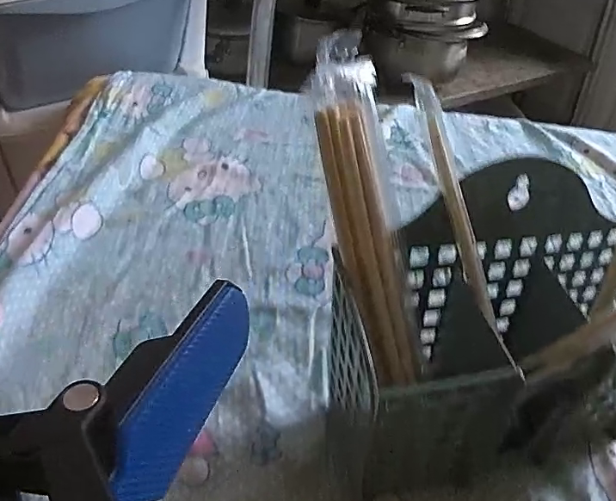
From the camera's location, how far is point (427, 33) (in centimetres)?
88.3

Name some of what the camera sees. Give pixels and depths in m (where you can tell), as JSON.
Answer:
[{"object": "bench", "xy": [130, 216], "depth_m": 0.413}, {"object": "dark green holder", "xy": [457, 371]}]

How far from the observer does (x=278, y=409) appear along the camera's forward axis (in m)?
0.30

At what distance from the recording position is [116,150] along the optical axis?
46.8cm

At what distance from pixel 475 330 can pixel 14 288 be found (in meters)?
0.30

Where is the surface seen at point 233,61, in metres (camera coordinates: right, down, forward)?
(-0.148, -0.336, 0.933)

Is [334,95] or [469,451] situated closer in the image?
[334,95]

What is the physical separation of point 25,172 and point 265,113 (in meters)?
0.36

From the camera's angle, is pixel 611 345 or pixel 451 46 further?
pixel 451 46

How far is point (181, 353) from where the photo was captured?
96 millimetres

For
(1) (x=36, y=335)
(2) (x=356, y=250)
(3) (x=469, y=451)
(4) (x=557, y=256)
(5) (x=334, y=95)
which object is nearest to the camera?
(5) (x=334, y=95)

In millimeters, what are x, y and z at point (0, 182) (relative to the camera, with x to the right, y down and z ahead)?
(-440, -66, 654)

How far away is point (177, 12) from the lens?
0.63 meters

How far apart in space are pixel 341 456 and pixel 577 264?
0.548 feet

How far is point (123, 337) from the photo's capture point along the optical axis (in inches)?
12.75

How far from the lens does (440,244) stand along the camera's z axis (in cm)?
23.9

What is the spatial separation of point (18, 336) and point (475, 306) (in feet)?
0.92

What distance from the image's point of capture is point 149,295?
1.162 ft
